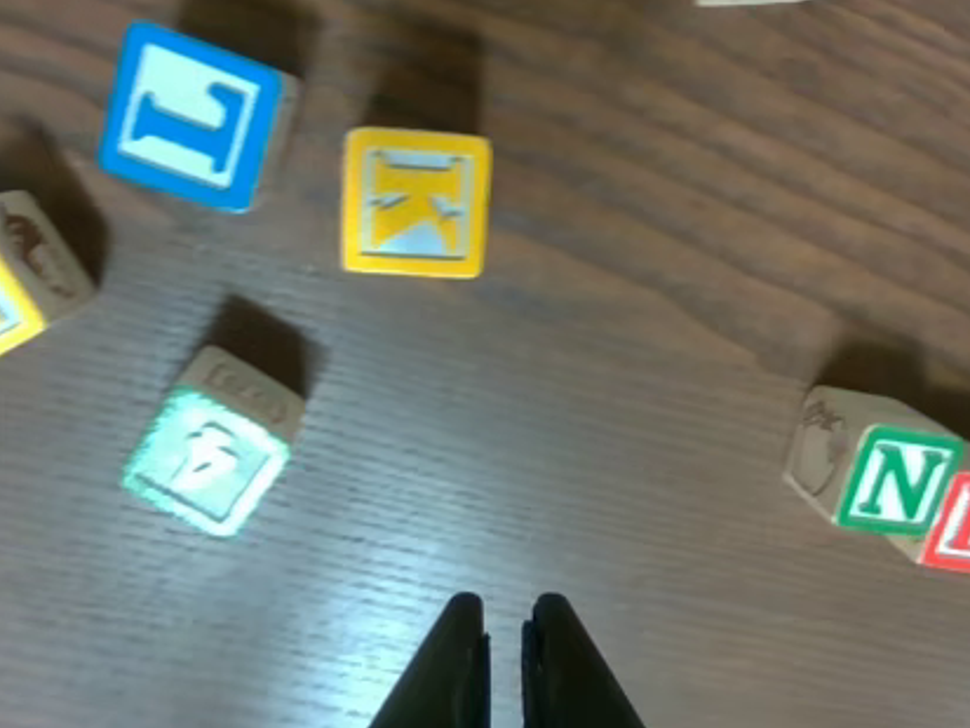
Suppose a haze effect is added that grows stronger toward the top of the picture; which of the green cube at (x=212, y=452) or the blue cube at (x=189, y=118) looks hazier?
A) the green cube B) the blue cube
B)
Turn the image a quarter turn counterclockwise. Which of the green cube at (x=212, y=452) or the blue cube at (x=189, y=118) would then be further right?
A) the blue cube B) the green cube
B)
